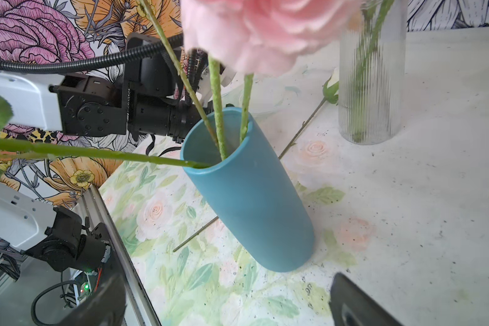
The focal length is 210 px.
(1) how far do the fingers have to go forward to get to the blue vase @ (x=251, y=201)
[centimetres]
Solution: 8.5 centimetres
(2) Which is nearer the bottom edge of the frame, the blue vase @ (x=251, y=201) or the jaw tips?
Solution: the jaw tips
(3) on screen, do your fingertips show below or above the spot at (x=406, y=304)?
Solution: above
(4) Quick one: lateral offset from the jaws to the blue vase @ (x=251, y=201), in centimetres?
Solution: 2.3 centimetres right
